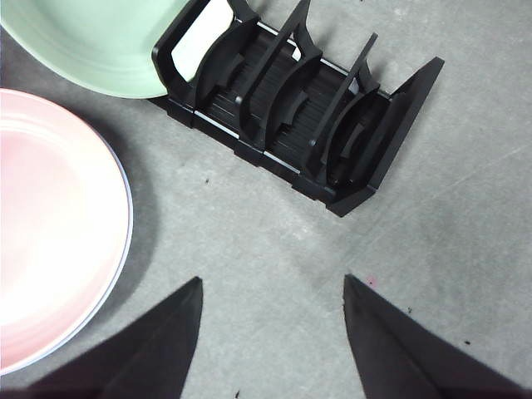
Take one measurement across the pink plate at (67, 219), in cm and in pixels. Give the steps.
Actual span ≈ 16.2 cm
Opposite edges: (66, 110), (66, 341)
Apparent span = 341 − 110 = 231 px
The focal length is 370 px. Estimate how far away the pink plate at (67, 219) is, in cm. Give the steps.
Distance = focal length × actual span ÷ apparent span = 370 × 16.2 ÷ 231 = 25.9 cm
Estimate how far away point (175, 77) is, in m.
0.29
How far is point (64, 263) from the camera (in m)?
0.28
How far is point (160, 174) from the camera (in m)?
0.31
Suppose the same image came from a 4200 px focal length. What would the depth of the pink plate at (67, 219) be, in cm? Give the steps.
Distance = focal length × actual span ÷ apparent span = 4200 × 16.2 ÷ 231 = 294.5 cm
